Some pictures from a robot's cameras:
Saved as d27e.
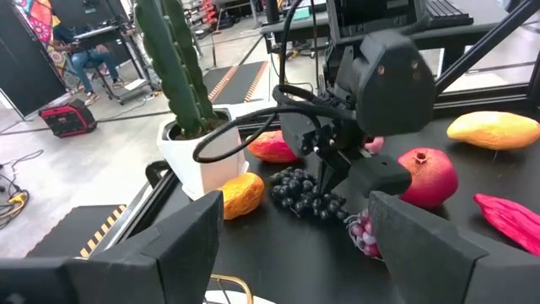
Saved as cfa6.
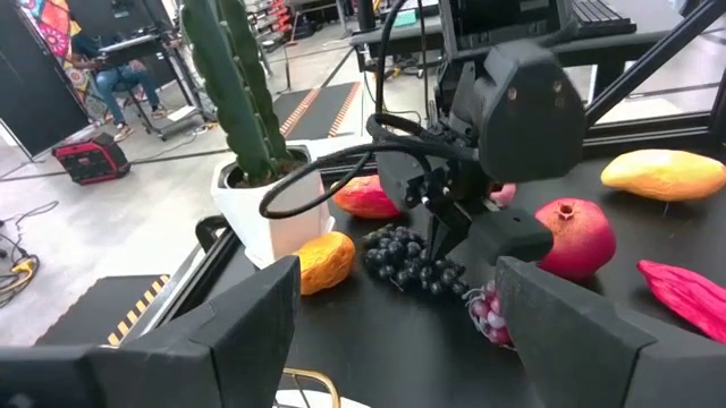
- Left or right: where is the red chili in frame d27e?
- right
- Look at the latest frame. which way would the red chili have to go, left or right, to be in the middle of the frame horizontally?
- left
